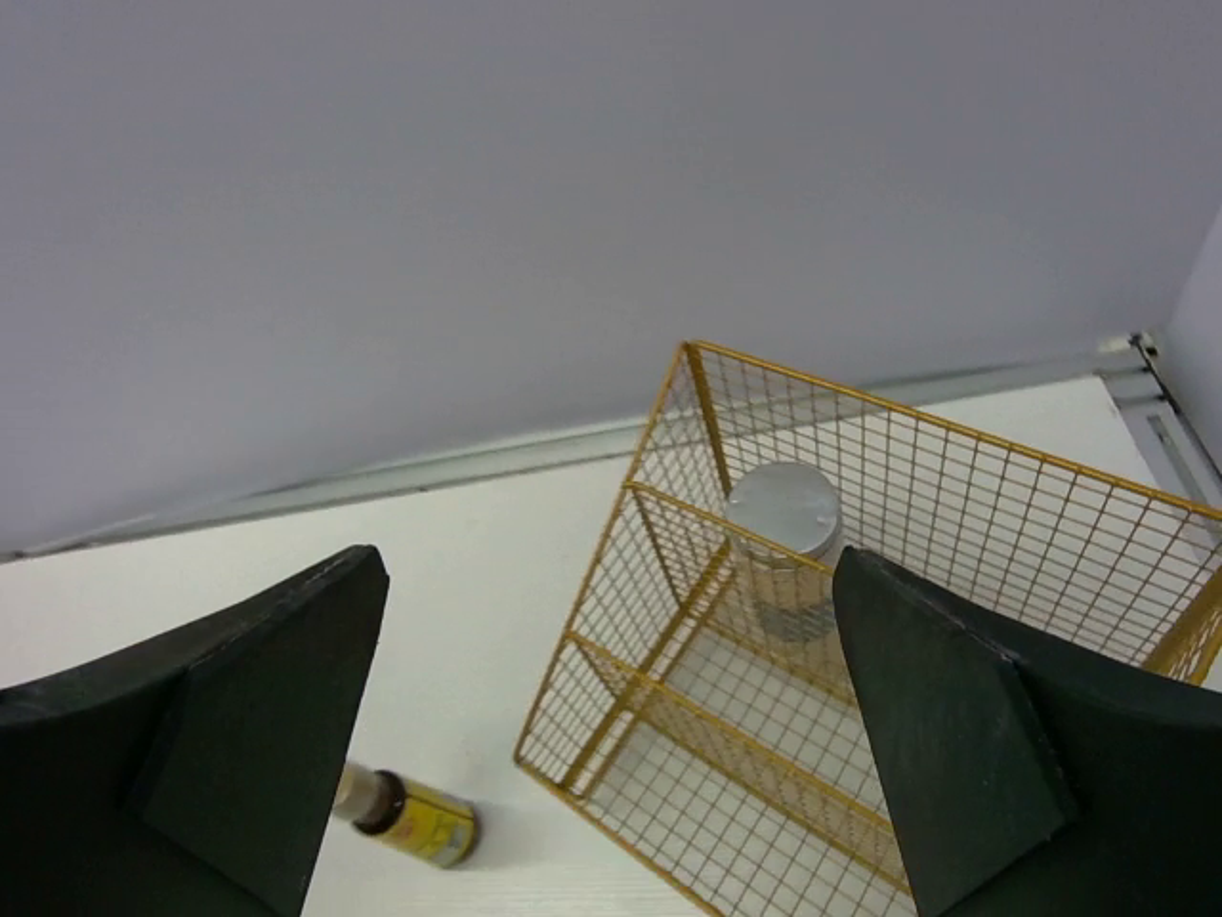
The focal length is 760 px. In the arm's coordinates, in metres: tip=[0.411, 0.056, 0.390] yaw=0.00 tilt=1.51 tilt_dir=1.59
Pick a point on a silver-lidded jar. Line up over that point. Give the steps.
Silver-lidded jar: at (783, 518)
Where the gripper would land: (786, 872)
Offset right in the picture: about 0.033 m
Offset up in the picture: about 0.130 m
Picture right, in the arm's axes = (cos(yaw), sin(yaw)) = (cos(0.00), sin(0.00)) = (1.000, 0.000)
Picture up, in the arm's axes = (-sin(yaw), cos(yaw)) = (0.000, 1.000)
Move = offset right * picture right + offset up * picture up = 0.033 * (1.000, 0.000) + 0.130 * (0.000, 1.000) = (0.033, 0.130) m
Target = tip + move = (0.411, 0.056) + (0.033, 0.130) = (0.444, 0.186) m
Length of the move = sqrt(0.033^2 + 0.130^2) = 0.134 m
Lined up before the move (within 0.02 m)? 0.134 >= 0.02, so no
